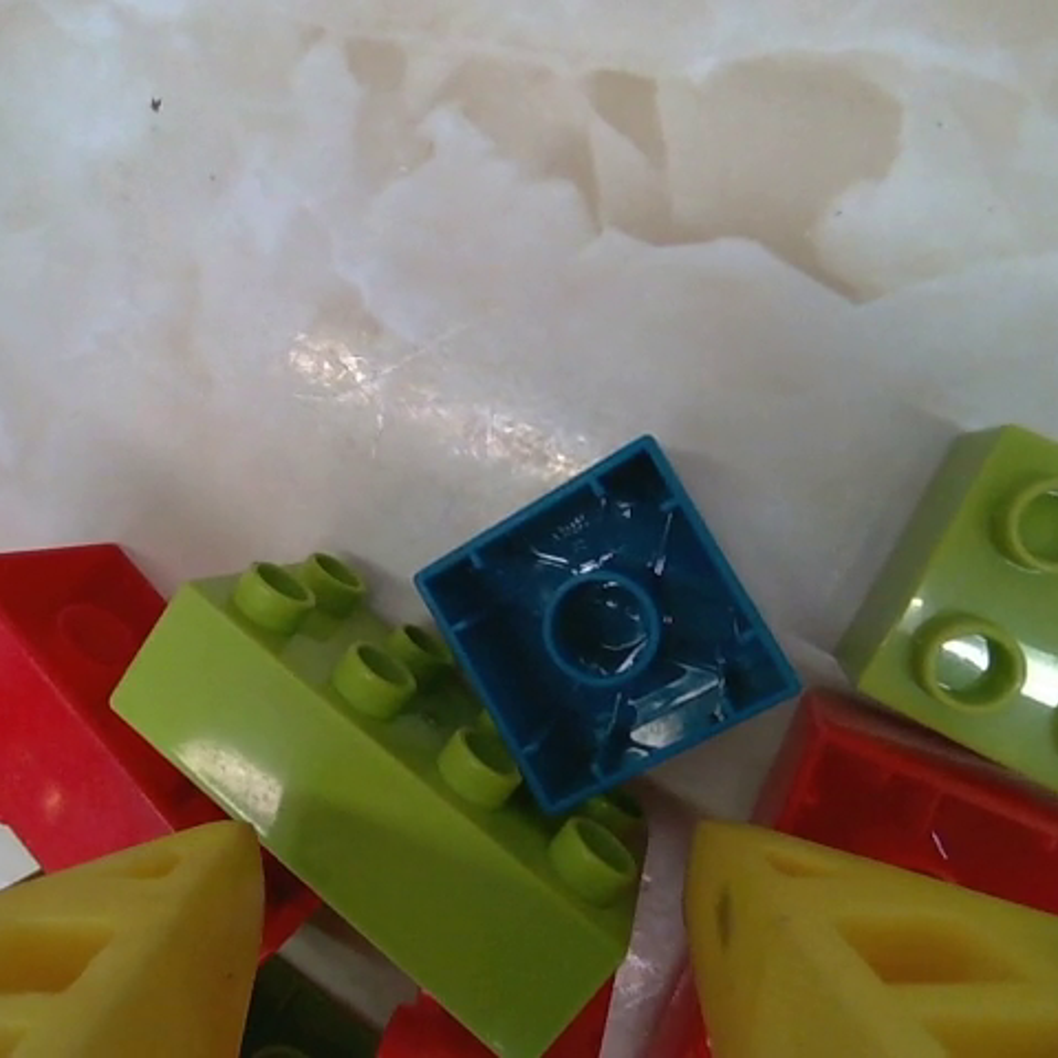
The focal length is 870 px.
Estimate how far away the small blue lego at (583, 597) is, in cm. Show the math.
Actual span: about 3.2 cm
Endpoints: (529, 506), (675, 752)
Span in pixels = sqrt((675 - 529)^2 + (752 - 506)^2) = 286 px
Distance = focal length * actual span / span in pixels = 870 * 3.2 / 286 = 9.7 cm
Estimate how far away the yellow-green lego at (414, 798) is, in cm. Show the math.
Actual span: about 6.3 cm
Endpoints: (179, 590), (612, 973)
Span in pixels = sqrt((612 - 179)^2 + (973 - 590)^2) = 578 px
Distance = focal length * actual span / span in pixels = 870 * 6.3 / 578 = 9.5 cm
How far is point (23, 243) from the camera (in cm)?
14.1
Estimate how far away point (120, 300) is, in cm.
13.7
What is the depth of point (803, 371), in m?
0.110
